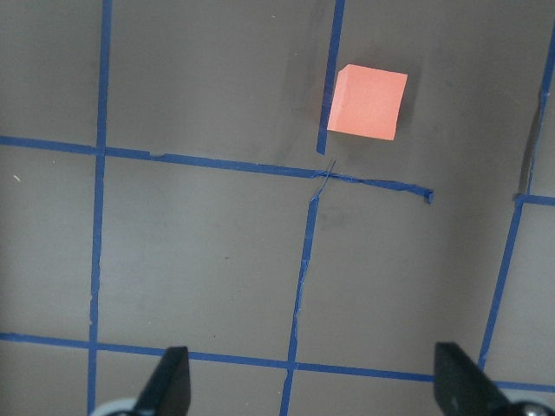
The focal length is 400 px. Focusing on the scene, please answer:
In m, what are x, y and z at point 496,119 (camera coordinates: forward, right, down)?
(0.444, 0.241, -0.100)

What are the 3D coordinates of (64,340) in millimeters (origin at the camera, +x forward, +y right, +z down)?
(489, -261, 159)

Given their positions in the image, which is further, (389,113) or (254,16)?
(254,16)

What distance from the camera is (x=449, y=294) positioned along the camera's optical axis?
482 millimetres

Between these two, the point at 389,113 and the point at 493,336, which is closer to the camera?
the point at 389,113

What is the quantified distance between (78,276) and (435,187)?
42.8cm

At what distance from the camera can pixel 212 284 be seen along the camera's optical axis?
477mm

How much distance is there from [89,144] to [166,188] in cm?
9.6

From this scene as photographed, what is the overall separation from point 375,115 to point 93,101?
300mm

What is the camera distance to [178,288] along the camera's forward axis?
47.8cm

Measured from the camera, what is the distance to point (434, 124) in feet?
1.459

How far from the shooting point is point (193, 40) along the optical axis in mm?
425

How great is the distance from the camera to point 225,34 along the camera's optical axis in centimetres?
42.5

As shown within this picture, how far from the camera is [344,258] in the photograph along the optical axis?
0.473m

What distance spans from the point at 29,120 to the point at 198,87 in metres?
0.190

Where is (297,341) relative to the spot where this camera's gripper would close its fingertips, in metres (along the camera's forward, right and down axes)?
(0.331, 0.011, 0.103)

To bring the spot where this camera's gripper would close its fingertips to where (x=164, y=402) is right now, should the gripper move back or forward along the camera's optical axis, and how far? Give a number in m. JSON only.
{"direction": "back", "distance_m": 0.045}

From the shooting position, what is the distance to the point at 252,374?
1.640 ft

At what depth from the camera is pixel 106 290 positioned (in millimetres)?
477

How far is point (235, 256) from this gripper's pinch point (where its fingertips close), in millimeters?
317

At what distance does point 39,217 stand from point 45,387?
0.219 metres

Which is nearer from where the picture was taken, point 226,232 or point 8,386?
point 226,232

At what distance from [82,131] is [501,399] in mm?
454

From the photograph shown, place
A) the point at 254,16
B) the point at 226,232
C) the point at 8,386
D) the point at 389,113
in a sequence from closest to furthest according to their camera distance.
1. the point at 389,113
2. the point at 254,16
3. the point at 226,232
4. the point at 8,386

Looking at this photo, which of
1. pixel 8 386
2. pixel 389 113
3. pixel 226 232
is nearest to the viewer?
pixel 389 113

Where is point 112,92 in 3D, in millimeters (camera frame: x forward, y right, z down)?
(435, -180, -127)

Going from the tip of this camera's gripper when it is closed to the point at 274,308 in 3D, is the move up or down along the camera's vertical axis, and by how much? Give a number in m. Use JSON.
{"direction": "down", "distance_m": 0.062}
